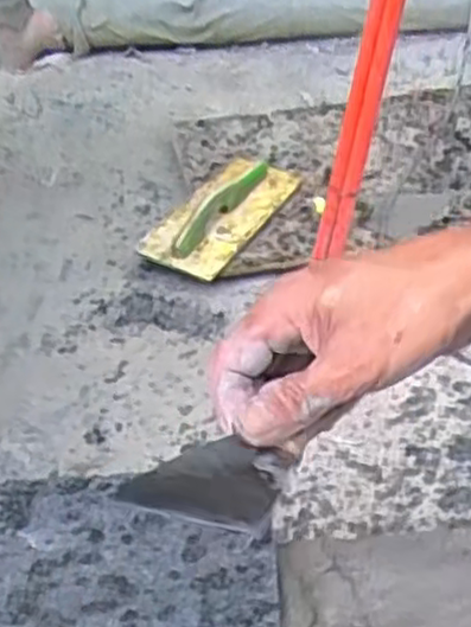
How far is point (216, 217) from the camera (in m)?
1.549
